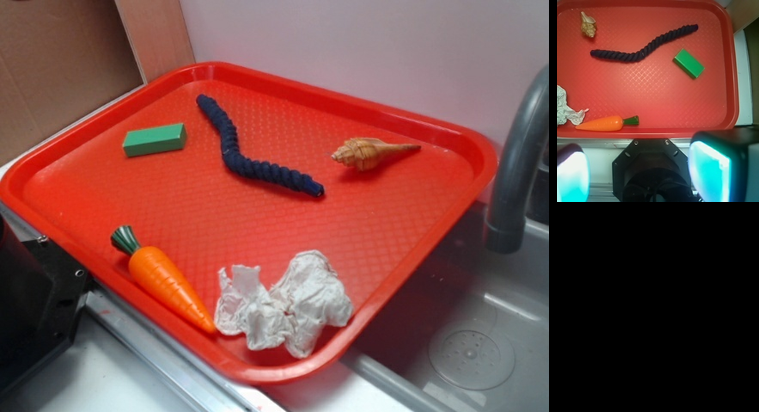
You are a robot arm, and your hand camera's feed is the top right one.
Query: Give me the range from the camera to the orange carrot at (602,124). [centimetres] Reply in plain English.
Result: The orange carrot at (602,124) has a depth from the camera of 25.2 cm.
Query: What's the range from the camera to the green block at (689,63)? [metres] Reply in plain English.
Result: The depth of the green block at (689,63) is 0.287 m.
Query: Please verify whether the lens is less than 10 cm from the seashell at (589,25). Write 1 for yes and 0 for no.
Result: 0
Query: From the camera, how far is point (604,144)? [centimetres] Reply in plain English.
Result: Point (604,144) appears at a camera distance of 26.7 cm.
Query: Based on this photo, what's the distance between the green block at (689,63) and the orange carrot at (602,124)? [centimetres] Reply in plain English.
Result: A straight line from the green block at (689,63) to the orange carrot at (602,124) would be 20.9 cm long.
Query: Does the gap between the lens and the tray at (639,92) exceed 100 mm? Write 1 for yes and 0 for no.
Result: 1
